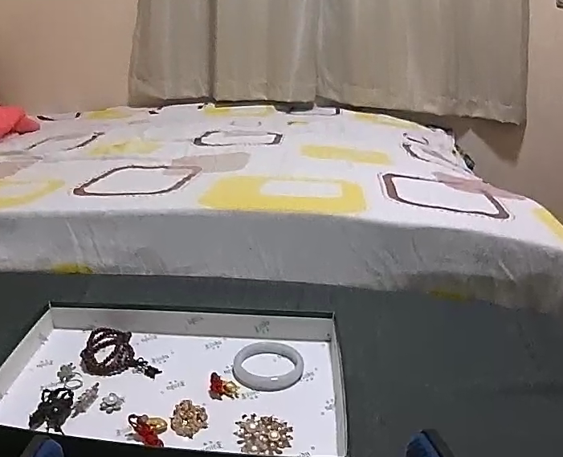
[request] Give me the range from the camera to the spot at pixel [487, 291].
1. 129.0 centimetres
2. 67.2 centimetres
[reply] 2
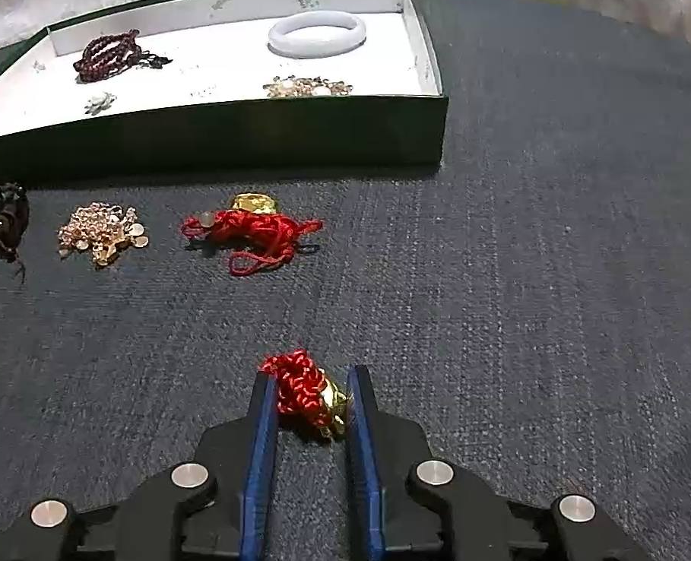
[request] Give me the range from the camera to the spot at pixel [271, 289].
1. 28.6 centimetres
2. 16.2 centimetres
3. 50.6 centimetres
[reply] 2
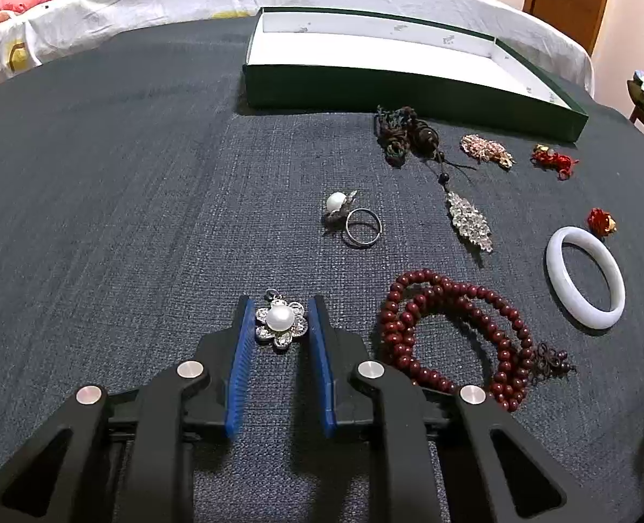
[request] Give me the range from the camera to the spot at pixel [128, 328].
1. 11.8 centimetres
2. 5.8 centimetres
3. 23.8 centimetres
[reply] 1
